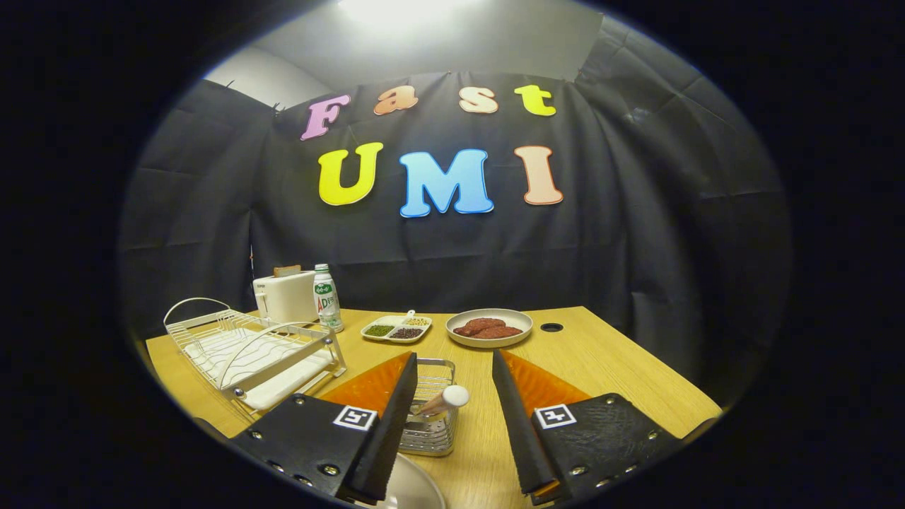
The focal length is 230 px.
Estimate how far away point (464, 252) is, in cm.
83.6
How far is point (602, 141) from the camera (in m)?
0.738
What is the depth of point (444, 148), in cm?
81.7
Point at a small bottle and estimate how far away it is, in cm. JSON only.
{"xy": [325, 287], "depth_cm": 49.5}
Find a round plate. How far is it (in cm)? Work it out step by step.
Position in the image: (517, 319)
Opposite edges: (446, 328), (531, 328)
Apparent span = 531 - 446 = 85 px
True span ≈ 19.9 cm
Depth = focal length · true span / apparent span = 230 · 19.9 / 85 = 53.8 cm
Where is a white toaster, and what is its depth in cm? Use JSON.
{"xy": [284, 294], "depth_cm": 45.2}
